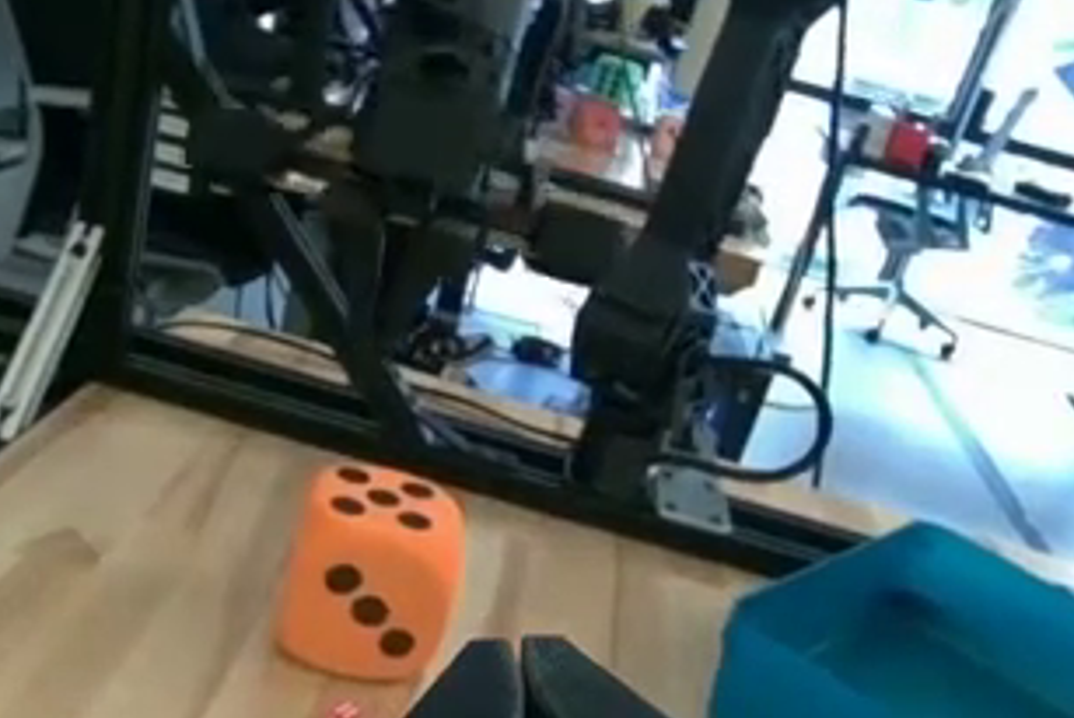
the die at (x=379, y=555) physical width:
80 mm.
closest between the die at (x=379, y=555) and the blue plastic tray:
The die.
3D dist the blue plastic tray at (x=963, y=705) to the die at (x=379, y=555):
386 mm.
